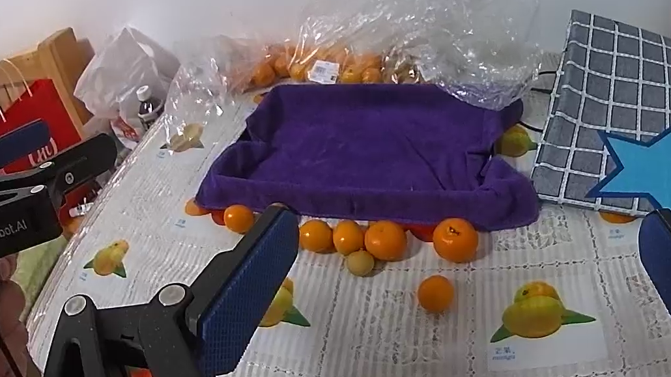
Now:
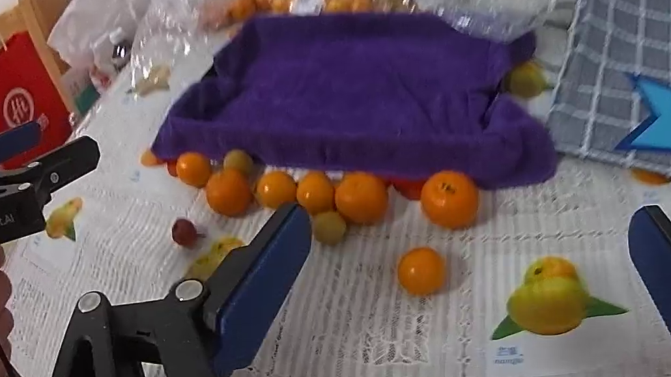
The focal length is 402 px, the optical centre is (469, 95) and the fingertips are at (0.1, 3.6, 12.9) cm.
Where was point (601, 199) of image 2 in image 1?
[575, 236]
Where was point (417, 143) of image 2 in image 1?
[427, 196]
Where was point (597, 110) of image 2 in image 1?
[572, 164]
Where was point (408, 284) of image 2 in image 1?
[425, 304]
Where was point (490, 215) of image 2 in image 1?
[487, 251]
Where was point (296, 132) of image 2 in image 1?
[327, 188]
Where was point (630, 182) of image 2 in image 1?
[599, 222]
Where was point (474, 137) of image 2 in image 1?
[473, 191]
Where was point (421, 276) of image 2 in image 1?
[435, 298]
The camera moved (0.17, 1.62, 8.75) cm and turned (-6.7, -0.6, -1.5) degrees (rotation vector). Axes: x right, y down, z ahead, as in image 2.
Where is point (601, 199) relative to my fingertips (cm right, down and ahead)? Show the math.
Same point in image 1: (575, 236)
Lens distortion: small
Without the rotation = (575, 236) rotated by (6.7, 0.6, 1.5) degrees = (573, 188)
Disparity in x = 573 − 601 = -28 px
Pixels from centre = 573 − 469 = 104 px
Depth = (focal length × move right − pixels from centre × move ahead) ÷ disparity = (402 × 0.17 − 104 × 8.75) ÷ (-28) = (68.34 − 910) ÷ (-28) = -841.66 ÷ (-28) = 30.1 cm
Right of the camera ≈ 10.6 cm
Down from the camera ≈ 8.3 cm
Offset = (right, down, depth) − fingertips = (10.6, 8.3, 30.1) − (0.1, 3.6, 12.9) = (10.5, 4.7, 17.2) cm
Between the fingers? no
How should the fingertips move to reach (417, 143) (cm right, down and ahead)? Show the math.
Same point in image 1: (427, 196)
Lens distortion: small
Without the rotation = (427, 196) rotated by (6.7, 0.6, 1.5) degrees = (430, 146)
Disparity in x = 430 − 417 = 13 px
Pixels from centre = 430 − 469 = -39 px
Depth = (focal length × move right − pixels from centre × move ahead) ÷ disparity = (402 × 0.17 − (-39) × 8.75) ÷ 13 = (68.34 − (-341.25)) ÷ 13 = 409.59 ÷ 13 = 31.5 cm
Right of the camera = (x − centre x) × depth ÷ focal length = (417 − 469) × 31.5 ÷ 402 = -4.1 cm
Down from the camera = (y − centre y) × depth ÷ focal length = (143 − 95) × 31.5 ÷ 402 = 3.8 cm
Offset = (right, down, depth) − fingertips = (-4.1, 3.8, 31.5) − (0.1, 3.6, 12.9) = (-4.2, 0.2, 18.6) cm
Between the fingers? no
